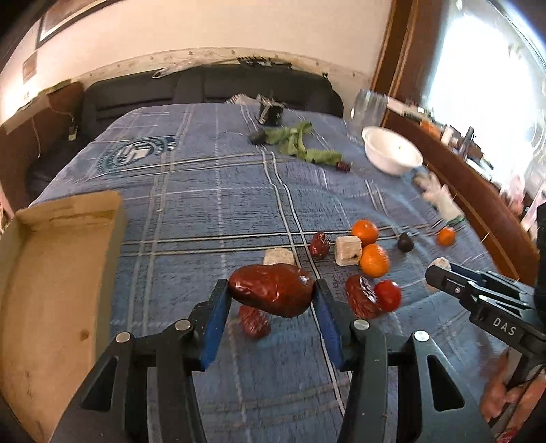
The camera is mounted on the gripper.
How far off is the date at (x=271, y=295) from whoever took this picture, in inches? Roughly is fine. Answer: The depth is 4 in.
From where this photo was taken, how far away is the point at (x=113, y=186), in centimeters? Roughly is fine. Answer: 23 cm from the camera.
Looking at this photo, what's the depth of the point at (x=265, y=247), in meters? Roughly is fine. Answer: I'd estimate 0.20 m.
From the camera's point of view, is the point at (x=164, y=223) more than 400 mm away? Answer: No.
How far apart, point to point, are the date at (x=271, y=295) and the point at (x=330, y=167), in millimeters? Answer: Around 293 mm, point to point.
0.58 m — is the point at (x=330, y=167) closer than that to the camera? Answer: Yes.
